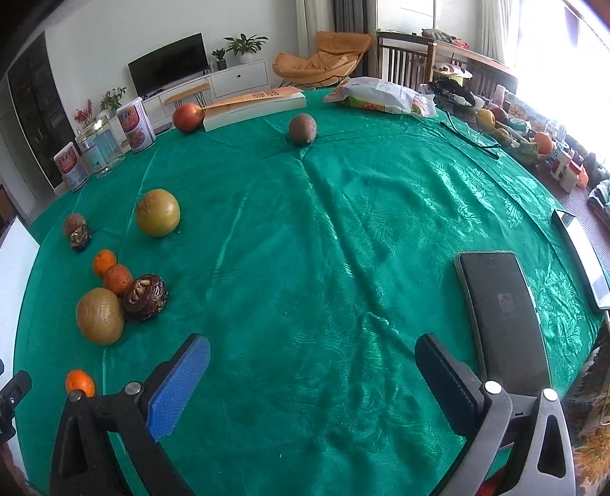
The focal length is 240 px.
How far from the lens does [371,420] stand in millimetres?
116

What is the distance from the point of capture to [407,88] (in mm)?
403

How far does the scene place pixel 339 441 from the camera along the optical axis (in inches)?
4.33

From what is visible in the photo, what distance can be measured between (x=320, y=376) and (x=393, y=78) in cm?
239.2

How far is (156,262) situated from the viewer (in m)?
0.212

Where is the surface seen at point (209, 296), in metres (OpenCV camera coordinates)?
(-0.077, 0.038, 0.183)

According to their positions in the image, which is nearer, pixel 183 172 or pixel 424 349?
pixel 424 349

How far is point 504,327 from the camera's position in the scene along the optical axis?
5.12 inches

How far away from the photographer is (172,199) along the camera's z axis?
223mm

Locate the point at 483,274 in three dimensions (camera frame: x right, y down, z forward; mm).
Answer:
(147, 19, 160)

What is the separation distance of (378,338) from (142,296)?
0.609ft

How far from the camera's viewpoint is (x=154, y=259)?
214 millimetres

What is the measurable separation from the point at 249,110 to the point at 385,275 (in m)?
0.410

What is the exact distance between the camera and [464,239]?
19.5 centimetres

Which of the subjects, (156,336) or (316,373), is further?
(156,336)

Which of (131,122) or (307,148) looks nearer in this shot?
(307,148)

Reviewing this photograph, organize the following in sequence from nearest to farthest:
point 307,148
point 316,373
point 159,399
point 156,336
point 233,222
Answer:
point 159,399, point 316,373, point 156,336, point 233,222, point 307,148

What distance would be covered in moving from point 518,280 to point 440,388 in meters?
0.158

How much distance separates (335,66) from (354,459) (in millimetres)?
1955

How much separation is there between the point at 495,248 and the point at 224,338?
255 millimetres

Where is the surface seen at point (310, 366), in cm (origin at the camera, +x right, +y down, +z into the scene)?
(0.3, 7.6, 14.3)

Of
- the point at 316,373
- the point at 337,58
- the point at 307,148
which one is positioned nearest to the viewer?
the point at 316,373

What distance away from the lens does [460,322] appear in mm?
148
